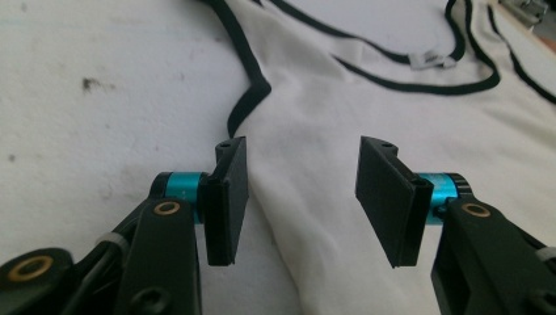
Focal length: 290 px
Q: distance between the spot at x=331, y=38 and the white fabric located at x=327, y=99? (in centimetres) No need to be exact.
Best guess: 7 cm.

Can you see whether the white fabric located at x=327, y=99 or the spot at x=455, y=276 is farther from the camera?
The white fabric located at x=327, y=99 is the more distant one.

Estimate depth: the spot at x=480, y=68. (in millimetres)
It's 272 mm away.

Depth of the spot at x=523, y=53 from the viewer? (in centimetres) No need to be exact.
The spot at x=523, y=53 sits about 34 cm away.

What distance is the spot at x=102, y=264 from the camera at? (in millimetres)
58 mm or so.

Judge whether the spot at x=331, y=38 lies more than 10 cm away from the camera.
yes

